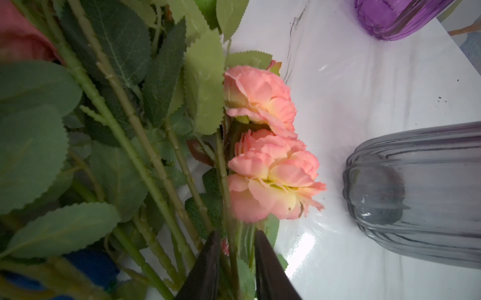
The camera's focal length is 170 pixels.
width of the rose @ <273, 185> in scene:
5.3 cm
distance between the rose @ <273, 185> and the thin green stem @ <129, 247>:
9.3 cm
